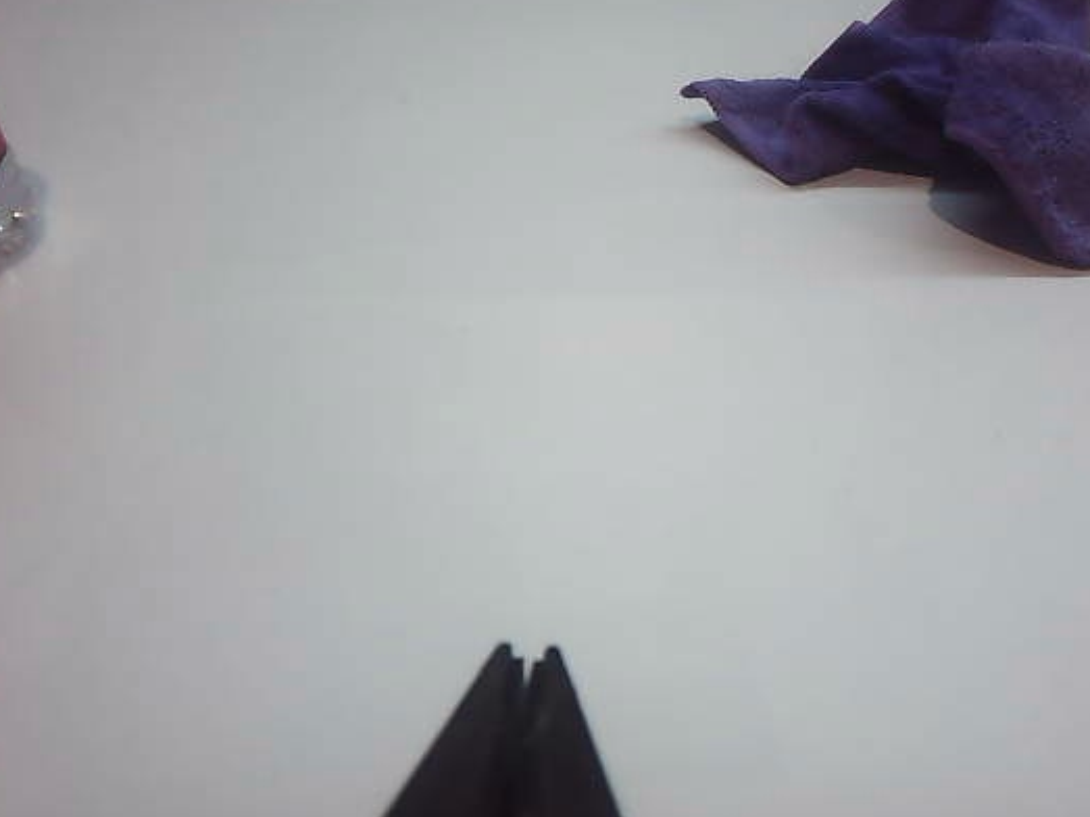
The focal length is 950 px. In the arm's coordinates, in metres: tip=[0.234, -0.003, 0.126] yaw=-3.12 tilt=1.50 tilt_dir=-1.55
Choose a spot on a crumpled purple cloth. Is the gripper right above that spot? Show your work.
Crumpled purple cloth: at (961, 94)
Going straight down, the gripper lands: below the image
Offset right in the image: about 0.133 m
Offset up in the image: about 0.285 m
Image right, in the arm's axes = (cos(yaw), sin(yaw)) = (cos(-3.12), sin(-3.12)) = (-1.000, -0.022)
Image up, in the arm's axes = (-sin(yaw), cos(yaw)) = (0.022, -1.000)
Move = offset right * image right + offset up * image up = 0.133 * (-1.000, -0.022) + 0.285 * (0.022, -1.000) = (-0.127, -0.288) m
Goal = tip + move = (0.234, -0.003) + (-0.127, -0.288) = (0.107, -0.291) m
Length of the move = sqrt((-0.127)^2 + (-0.288)^2) = 0.315 m
Lined up (within 0.02 m)? 0.315 >= 0.02, so no
